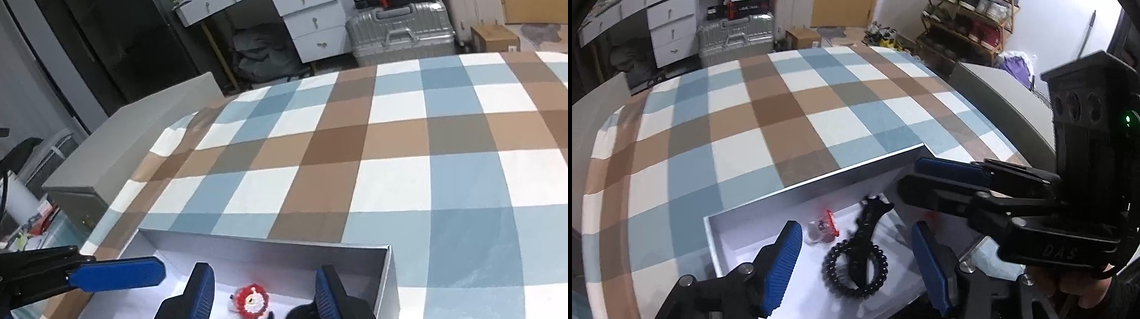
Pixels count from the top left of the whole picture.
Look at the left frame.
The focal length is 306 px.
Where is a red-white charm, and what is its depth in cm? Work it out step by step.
Pixel: (252, 300)
Edges: (234, 311), (267, 293)
Size in pixels = √((267 - 234)² + (311 - 293)²) = 38 px
Physical size ≈ 2.4 cm
Distance = focal length · physical size / size in pixels = 306 · 2.4 / 38 = 19.3 cm
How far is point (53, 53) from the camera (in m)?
2.18
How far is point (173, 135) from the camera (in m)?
0.50
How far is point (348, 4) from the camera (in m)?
1.35
